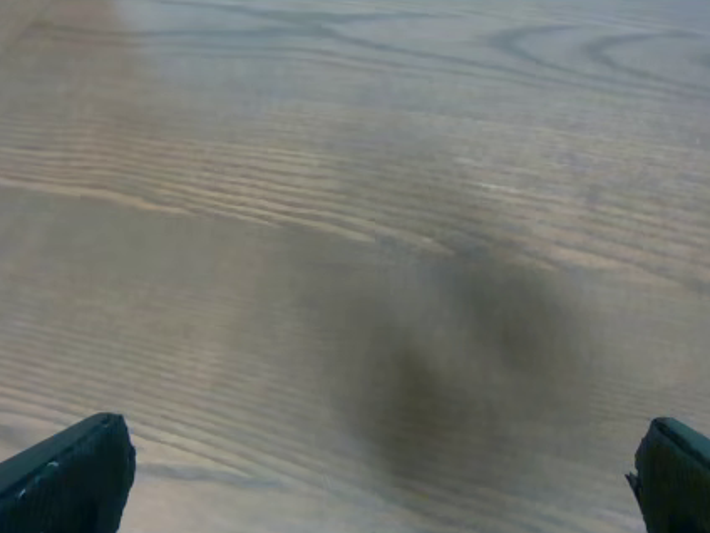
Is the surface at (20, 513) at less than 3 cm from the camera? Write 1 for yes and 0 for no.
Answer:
0
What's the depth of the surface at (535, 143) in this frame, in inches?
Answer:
17.9 in
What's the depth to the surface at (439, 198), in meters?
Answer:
0.435 m
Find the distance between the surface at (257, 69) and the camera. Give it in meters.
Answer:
0.547 m
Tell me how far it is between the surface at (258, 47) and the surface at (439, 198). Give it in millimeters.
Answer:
274 mm
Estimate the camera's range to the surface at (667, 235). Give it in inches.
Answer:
15.4 in
